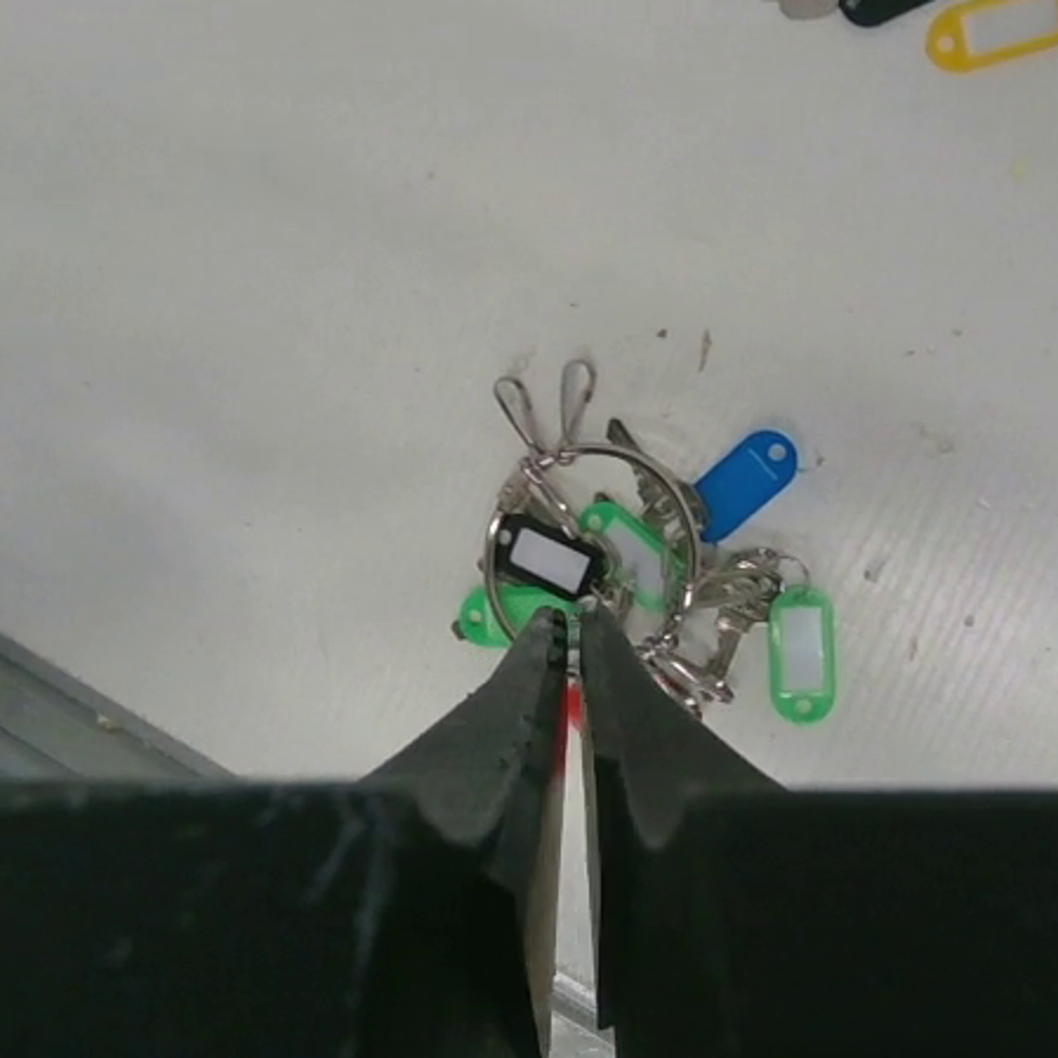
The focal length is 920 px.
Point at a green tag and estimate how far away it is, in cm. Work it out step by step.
Location: (802, 653)
Edges: (799, 587), (804, 721)
Size in the image = √((804 − 799)² + (721 − 587)²) = 134 px
Physical size ≈ 4.8 cm
Depth = focal length × physical size ÷ size in the image = 920 × 4.8 ÷ 134 = 33.0 cm
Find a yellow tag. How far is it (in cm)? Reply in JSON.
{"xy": [1033, 17], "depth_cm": 30.2}
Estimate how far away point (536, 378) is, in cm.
34.4
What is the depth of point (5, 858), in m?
0.033
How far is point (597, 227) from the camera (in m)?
0.338
